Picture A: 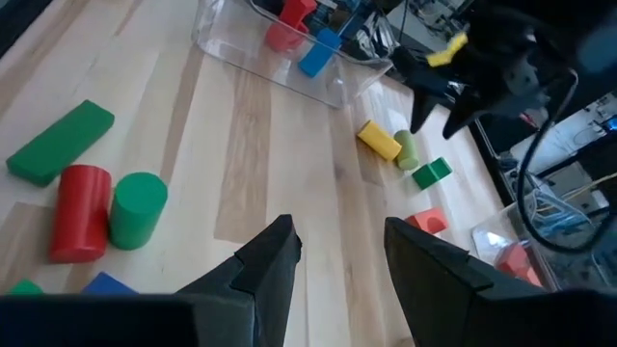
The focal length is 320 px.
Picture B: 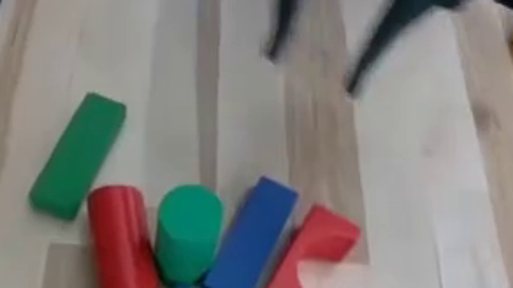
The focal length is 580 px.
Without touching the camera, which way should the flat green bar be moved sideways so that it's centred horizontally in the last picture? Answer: Right
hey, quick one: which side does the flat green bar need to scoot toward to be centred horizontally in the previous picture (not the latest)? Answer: Right
